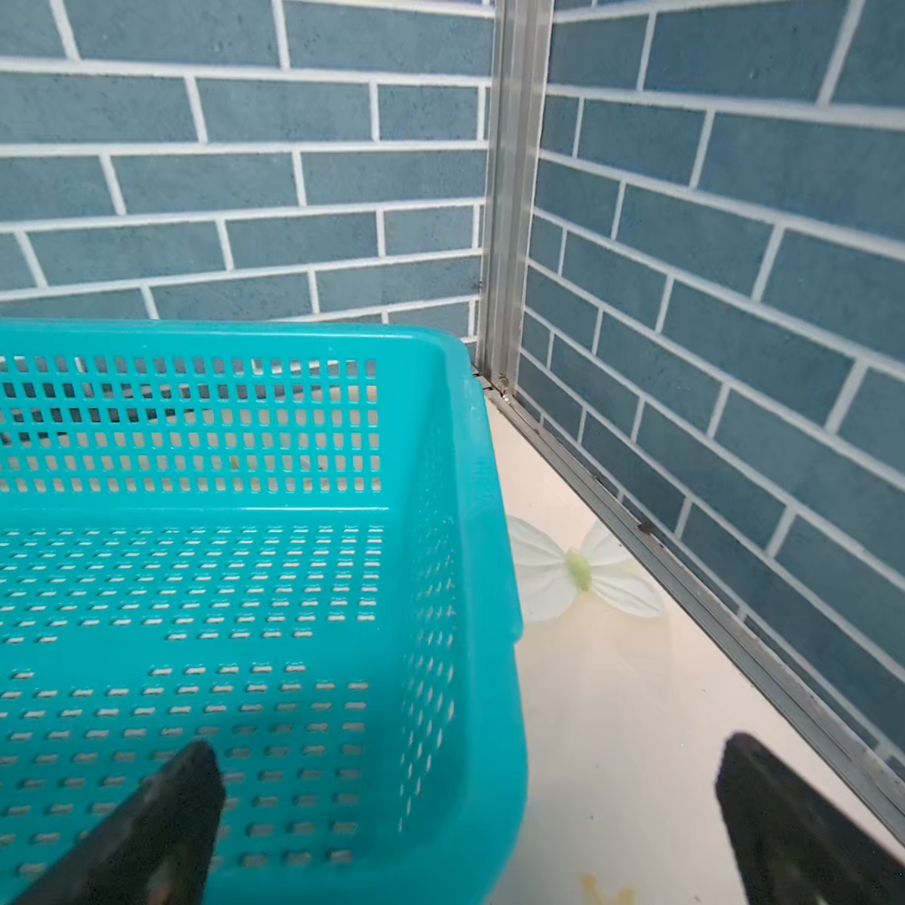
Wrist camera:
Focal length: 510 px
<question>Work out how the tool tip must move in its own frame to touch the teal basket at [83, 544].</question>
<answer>219 millimetres left, 85 millimetres down, 184 millimetres forward</answer>
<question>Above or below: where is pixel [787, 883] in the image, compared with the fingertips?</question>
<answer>Below</answer>
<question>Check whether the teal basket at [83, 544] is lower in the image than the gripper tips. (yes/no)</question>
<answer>No</answer>
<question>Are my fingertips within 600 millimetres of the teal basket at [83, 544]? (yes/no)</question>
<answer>Yes</answer>
